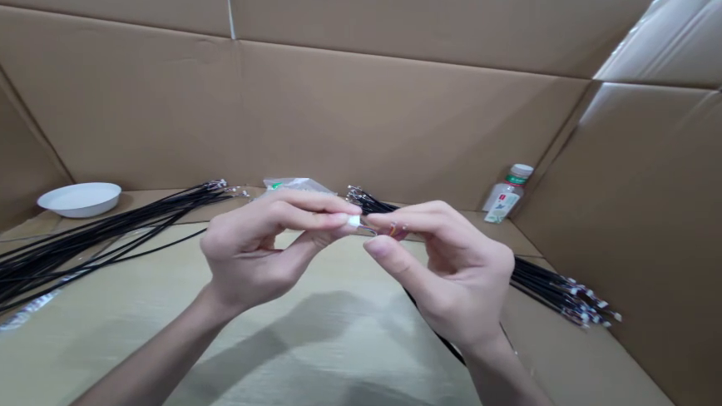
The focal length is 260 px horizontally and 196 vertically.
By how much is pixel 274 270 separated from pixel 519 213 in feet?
2.331

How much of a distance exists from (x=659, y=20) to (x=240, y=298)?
775 mm

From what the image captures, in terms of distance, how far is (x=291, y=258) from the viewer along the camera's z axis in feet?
0.530

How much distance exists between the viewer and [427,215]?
16.5cm

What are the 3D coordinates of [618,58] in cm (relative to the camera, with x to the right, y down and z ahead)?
(47.0, -35.2, 46.0)

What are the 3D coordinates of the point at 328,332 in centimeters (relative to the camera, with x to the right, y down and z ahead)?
(-4.5, 23.3, 38.5)

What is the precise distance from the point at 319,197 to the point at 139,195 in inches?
26.81

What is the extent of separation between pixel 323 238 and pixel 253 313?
329mm

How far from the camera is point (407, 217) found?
16.3cm

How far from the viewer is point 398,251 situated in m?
0.154

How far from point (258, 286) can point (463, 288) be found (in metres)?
0.120

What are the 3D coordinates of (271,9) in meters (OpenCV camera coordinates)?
(-0.170, -0.488, 0.446)

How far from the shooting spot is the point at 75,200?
1.568 feet

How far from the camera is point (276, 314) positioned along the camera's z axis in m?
0.402

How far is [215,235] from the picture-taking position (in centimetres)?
14.3

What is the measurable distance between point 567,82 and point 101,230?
38.75 inches

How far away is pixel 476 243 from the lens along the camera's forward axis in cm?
15.8

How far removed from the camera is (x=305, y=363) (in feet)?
1.152
